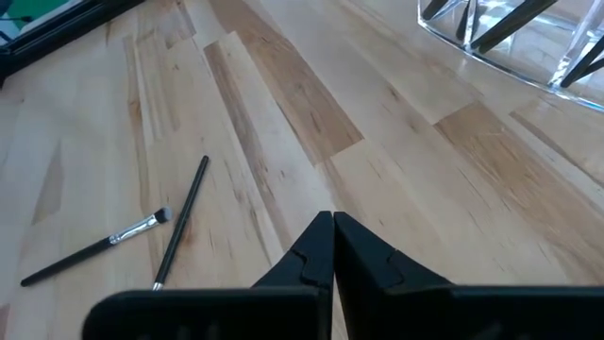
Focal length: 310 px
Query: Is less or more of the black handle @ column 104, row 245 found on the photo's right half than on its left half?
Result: Less.
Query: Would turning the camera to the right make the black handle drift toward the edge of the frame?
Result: Yes.
